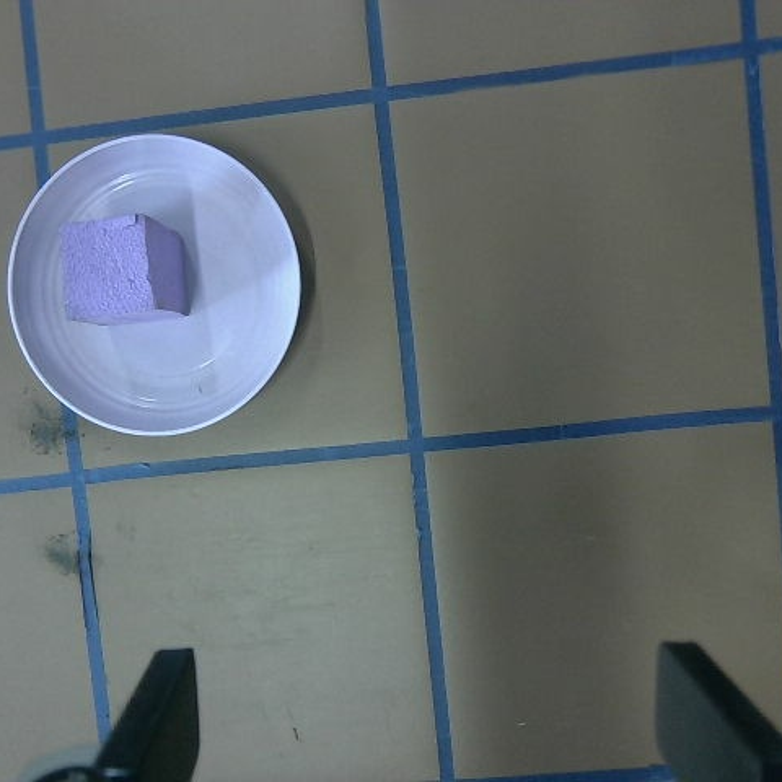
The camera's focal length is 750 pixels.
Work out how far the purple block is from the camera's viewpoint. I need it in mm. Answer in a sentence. Its depth is about 459 mm.
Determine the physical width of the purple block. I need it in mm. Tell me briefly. roughly 76 mm
